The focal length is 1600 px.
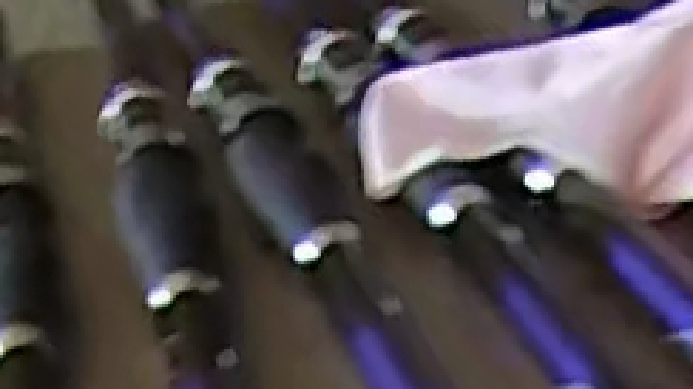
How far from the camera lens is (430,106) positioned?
1.809 ft

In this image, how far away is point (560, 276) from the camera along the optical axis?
1.609 ft

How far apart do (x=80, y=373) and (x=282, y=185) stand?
0.347 ft

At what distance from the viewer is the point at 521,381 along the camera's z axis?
0.432 m

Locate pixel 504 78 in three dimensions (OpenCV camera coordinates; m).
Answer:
(0.054, -0.040, 0.542)

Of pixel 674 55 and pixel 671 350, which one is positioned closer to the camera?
pixel 671 350

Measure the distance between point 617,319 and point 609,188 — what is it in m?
0.066

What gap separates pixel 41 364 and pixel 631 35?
219 millimetres

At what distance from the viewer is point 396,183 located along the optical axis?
0.544m

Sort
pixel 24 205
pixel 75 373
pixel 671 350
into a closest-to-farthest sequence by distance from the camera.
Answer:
pixel 671 350, pixel 75 373, pixel 24 205

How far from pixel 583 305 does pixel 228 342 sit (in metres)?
0.107

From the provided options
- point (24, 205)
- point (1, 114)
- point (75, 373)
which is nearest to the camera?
point (75, 373)

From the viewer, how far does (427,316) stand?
477 millimetres

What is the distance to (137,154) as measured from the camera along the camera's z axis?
0.590 metres

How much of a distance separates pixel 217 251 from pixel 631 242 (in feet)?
0.456

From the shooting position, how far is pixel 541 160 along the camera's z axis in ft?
1.759

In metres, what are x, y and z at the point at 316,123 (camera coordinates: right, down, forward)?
(-0.011, -0.027, 0.606)

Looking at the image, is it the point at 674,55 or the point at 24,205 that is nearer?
the point at 674,55

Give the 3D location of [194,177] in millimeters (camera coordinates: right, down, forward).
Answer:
(-54, -6, 576)

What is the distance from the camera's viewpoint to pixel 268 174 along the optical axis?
57.0cm

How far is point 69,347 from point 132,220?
0.191 ft

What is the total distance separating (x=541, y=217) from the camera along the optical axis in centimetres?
51.5

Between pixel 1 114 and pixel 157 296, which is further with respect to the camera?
pixel 1 114
